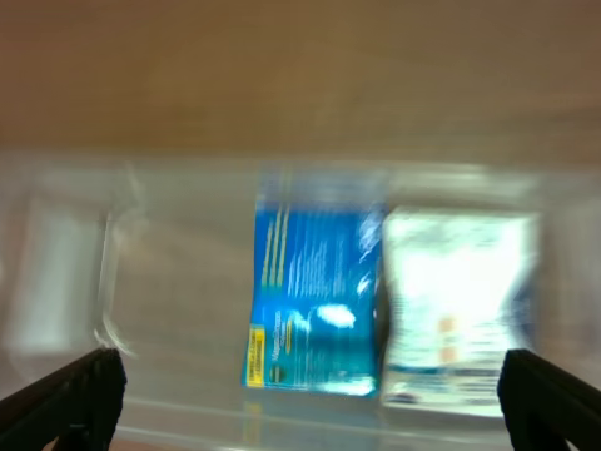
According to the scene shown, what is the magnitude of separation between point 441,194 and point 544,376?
0.643ft

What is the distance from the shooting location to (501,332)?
207 mm

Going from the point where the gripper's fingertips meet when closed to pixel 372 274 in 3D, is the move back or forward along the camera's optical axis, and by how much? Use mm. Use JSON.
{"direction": "forward", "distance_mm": 130}

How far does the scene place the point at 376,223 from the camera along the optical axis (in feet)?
0.748

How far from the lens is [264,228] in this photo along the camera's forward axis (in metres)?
0.241

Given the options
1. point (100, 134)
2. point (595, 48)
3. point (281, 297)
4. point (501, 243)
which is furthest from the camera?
point (100, 134)

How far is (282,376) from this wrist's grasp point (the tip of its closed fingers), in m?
0.142

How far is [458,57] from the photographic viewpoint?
26.9cm

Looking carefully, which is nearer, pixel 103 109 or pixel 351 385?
pixel 351 385

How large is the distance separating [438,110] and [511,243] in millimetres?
105

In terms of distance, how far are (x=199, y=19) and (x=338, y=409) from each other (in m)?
0.292

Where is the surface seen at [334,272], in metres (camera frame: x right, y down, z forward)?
(0.020, 0.027, 0.229)

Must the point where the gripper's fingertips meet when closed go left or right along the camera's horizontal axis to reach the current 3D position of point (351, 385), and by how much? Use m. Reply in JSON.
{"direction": "right", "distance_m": 0.027}

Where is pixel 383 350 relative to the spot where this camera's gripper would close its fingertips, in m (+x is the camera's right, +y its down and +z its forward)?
(0.044, 0.033, 0.124)

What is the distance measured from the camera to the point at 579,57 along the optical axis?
0.256 m

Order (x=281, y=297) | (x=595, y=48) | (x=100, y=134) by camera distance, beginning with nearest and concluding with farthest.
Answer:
(x=281, y=297) < (x=595, y=48) < (x=100, y=134)

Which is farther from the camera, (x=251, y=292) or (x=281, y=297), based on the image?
(x=251, y=292)

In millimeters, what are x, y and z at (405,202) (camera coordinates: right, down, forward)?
(68, -15, 263)

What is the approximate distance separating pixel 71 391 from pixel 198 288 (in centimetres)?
20.6

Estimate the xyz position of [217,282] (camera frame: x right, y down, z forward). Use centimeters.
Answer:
(-5.7, 3.9, 28.0)

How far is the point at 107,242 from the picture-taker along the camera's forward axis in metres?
0.297

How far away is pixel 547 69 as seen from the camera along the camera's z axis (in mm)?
259

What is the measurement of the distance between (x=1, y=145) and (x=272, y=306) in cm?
25.9

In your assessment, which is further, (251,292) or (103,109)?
(103,109)

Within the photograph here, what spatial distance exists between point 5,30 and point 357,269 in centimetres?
34.3

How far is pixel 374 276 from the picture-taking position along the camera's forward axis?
22.4 centimetres

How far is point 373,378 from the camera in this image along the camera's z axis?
21.8 cm
